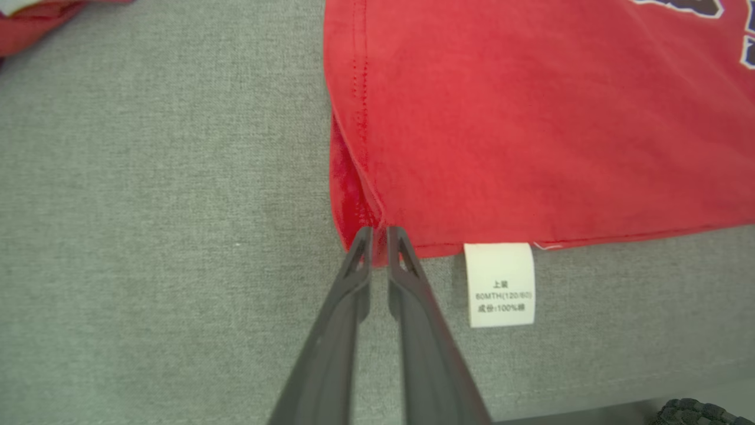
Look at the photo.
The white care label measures 25 mm across.
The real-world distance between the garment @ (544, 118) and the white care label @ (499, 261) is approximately 66 mm.
